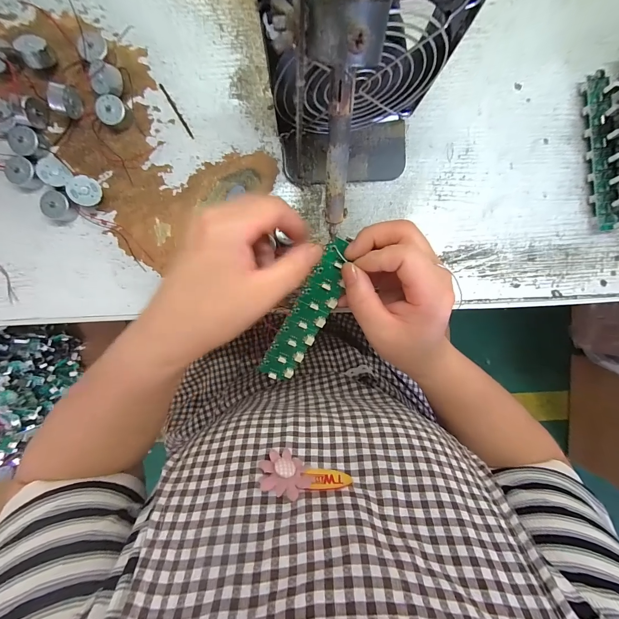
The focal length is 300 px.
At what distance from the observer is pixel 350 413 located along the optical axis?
0.868 ft

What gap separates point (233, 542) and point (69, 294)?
25.2 cm

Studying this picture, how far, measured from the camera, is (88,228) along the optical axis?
0.881 ft

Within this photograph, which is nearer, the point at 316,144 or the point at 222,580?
the point at 222,580

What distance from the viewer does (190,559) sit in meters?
0.168

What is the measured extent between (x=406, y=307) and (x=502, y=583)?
16.7 cm

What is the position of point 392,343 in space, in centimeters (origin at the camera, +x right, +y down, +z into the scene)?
(6.0, 2.4, 21.2)

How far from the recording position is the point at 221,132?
266mm

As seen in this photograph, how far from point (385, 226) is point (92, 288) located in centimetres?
26.6

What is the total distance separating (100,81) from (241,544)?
14.15 inches

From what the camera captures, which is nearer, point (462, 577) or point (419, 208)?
point (462, 577)

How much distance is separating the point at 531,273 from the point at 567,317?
0.897 meters

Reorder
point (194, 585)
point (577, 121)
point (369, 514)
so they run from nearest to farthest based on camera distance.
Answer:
point (194, 585), point (369, 514), point (577, 121)

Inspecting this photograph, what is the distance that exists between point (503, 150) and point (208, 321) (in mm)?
302

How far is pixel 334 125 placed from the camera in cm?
15.2

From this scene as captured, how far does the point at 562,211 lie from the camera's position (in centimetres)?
28.0

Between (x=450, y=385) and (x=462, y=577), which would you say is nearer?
(x=462, y=577)

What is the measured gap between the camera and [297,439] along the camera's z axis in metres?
0.235

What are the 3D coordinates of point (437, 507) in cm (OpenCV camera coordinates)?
(8.6, 13.2, 19.9)

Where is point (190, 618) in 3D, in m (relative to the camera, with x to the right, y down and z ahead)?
(-0.059, 0.154, 0.147)

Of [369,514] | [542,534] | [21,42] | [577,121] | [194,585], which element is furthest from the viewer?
[577,121]

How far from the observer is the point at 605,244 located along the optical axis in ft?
0.932

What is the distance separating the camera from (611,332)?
814 mm
